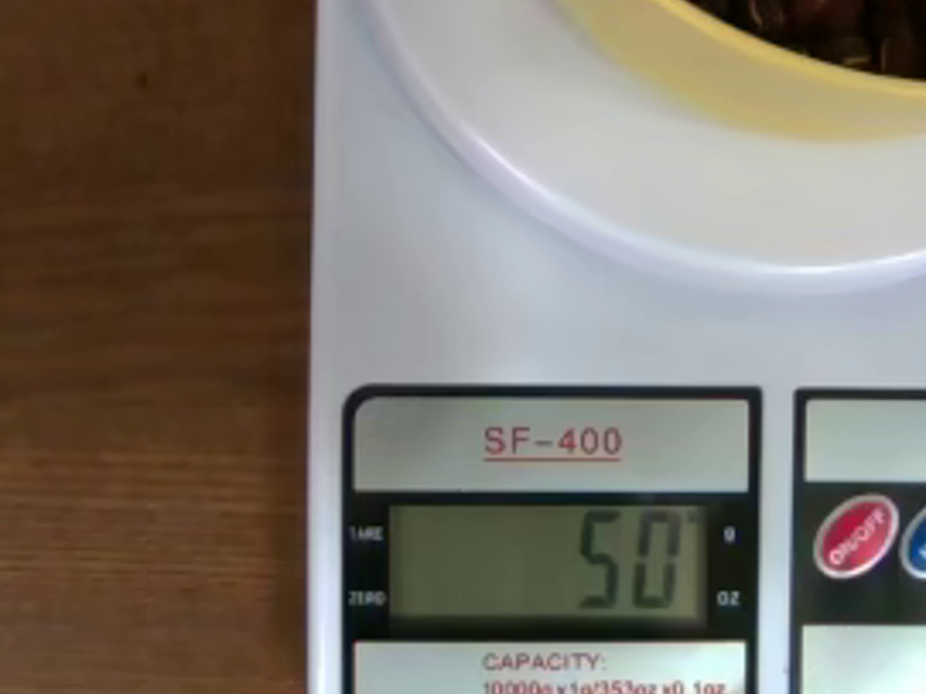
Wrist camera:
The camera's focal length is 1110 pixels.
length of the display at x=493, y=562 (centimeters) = 5.1
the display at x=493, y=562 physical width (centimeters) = 1.8
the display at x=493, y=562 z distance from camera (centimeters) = 18.3
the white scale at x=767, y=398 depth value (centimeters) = 18.3
